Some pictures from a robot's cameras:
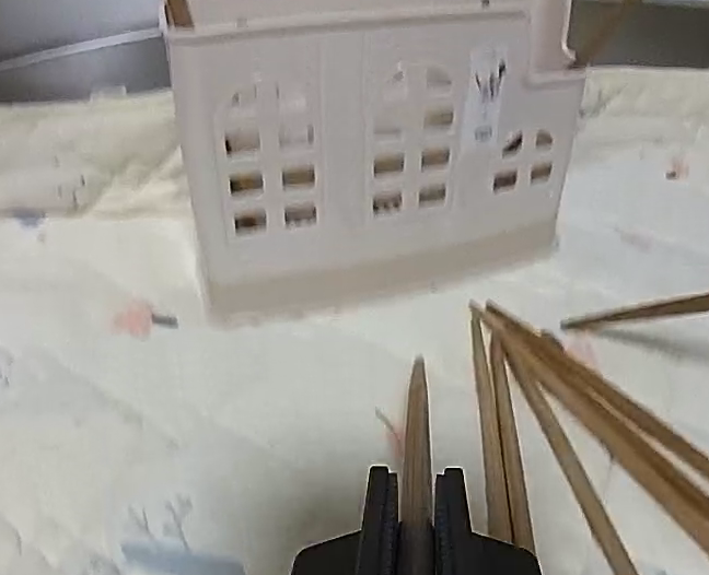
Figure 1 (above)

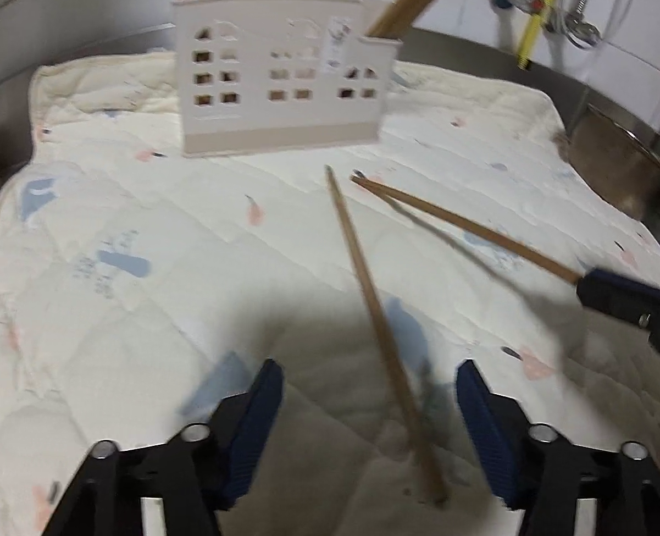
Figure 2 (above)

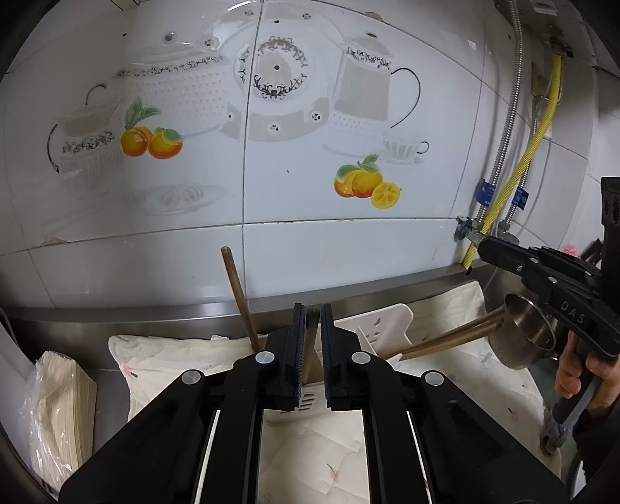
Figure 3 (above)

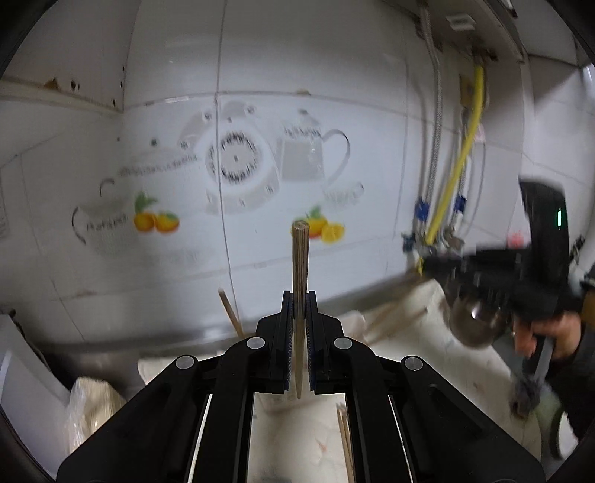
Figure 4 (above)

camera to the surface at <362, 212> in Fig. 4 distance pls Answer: 39.2 centimetres
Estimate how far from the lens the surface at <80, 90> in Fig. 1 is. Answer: 33.4 centimetres
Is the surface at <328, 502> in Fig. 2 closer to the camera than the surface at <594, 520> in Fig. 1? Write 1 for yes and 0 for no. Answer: 1
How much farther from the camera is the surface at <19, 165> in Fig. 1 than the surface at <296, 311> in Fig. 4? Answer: 20.9 centimetres
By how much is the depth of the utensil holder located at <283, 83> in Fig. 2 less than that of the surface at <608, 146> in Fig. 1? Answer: 19.0 centimetres
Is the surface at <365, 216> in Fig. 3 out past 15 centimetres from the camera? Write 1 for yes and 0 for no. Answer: 1
